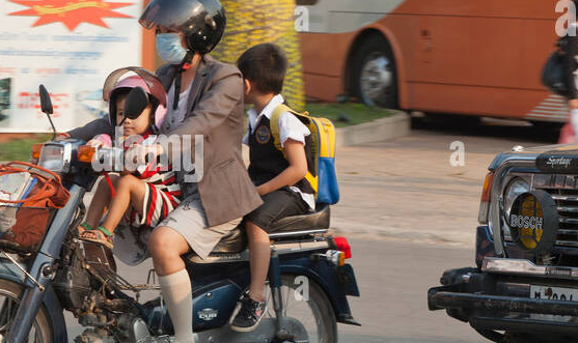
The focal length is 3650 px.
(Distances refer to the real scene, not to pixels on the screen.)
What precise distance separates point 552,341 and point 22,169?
220 centimetres

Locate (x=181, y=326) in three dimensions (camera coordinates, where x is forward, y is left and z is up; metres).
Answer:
(14.34, 0.42, -0.61)

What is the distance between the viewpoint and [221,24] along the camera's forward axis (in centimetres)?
1455

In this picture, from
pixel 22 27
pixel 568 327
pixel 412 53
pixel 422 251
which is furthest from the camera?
pixel 412 53

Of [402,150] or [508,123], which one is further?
[508,123]

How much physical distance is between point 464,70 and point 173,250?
2949cm

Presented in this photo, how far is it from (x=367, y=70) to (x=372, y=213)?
17.4 meters

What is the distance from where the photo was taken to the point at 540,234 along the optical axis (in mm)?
13357

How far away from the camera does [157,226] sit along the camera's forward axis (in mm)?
14317

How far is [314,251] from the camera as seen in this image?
1535 centimetres

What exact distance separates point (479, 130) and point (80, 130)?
31.4 metres

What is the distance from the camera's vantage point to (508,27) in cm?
4221

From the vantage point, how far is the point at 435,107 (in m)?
44.5

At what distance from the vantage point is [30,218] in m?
14.0

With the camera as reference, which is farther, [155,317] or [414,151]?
[414,151]

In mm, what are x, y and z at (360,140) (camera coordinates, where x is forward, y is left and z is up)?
(39627, -776, 338)

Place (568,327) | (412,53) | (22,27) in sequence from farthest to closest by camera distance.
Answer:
(412,53) → (22,27) → (568,327)

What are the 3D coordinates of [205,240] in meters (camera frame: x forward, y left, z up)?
(14.40, 0.33, -0.27)

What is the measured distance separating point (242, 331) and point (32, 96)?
65.6 ft

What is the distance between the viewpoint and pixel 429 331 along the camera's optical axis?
19.8 metres

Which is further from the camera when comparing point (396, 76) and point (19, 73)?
point (396, 76)

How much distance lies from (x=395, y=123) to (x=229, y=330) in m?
26.4

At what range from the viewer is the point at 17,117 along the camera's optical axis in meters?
34.7
